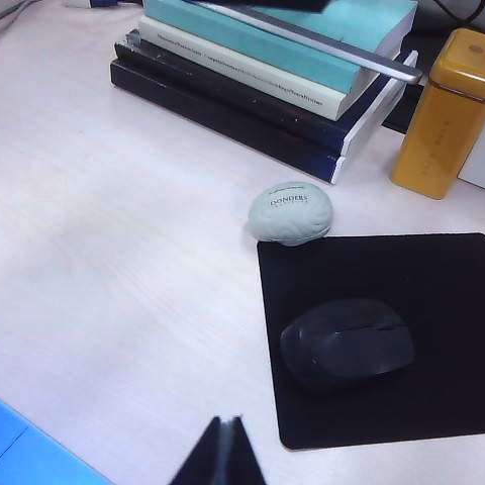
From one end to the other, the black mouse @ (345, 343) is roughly 0.096 m.
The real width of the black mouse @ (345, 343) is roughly 0.060 m.
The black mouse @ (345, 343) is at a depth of 0.320 m.
